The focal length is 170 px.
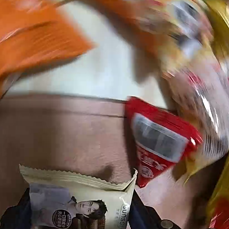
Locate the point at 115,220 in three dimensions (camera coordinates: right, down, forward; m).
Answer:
(0.003, 0.056, 0.079)

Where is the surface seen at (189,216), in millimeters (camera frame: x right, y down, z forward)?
(89, 103, 150)

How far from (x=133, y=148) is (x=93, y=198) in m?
0.068

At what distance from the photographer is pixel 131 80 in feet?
0.456

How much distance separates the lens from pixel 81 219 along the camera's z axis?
75 millimetres

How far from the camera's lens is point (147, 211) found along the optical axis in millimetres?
79

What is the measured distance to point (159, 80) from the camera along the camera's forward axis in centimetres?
14.9

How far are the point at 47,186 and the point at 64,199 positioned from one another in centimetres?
1.1

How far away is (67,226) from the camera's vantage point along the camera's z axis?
2.89 inches

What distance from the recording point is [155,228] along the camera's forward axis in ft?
0.211

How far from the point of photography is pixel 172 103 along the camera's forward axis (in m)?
0.151

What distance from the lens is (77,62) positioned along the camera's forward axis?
0.125 m

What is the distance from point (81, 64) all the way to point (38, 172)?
0.278 ft

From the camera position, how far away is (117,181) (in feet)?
0.430

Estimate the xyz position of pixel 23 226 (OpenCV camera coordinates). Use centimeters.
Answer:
(-4.3, 5.4, 6.1)
